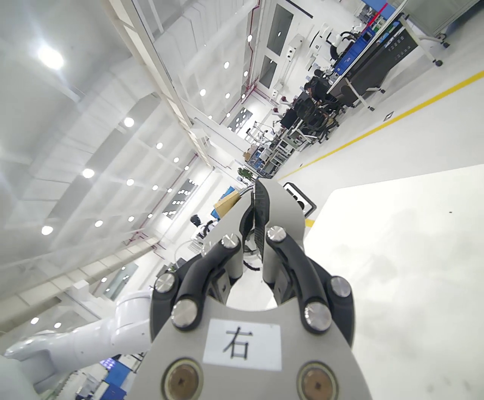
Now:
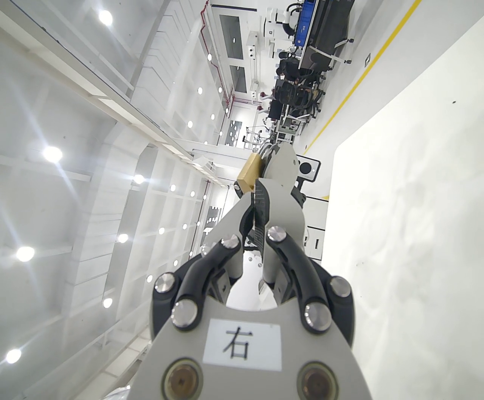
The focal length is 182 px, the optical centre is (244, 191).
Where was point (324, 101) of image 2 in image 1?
[335, 132]
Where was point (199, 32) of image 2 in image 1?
[250, 9]
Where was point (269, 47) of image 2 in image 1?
[310, 59]
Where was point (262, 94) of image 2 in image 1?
[283, 98]
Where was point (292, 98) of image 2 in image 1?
[308, 115]
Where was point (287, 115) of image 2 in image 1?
[297, 128]
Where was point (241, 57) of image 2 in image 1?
[278, 53]
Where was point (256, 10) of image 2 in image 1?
[312, 17]
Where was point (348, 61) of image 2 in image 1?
[371, 108]
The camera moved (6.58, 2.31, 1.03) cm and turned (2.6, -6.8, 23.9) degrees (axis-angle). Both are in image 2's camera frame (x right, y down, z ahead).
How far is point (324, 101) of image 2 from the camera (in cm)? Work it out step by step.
In image 1: (335, 132)
Lens distortion: small
Without the rotation = (335, 132) rotated by (-2.6, 6.8, -23.9) degrees = (329, 100)
Shift in x = 329 - 324 = 5 px, too small to triangulate
Depth: about 419.4 cm
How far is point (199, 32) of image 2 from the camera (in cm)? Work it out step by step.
In image 1: (250, 9)
Lens distortion: too large to triangulate
Depth: about 523.4 cm
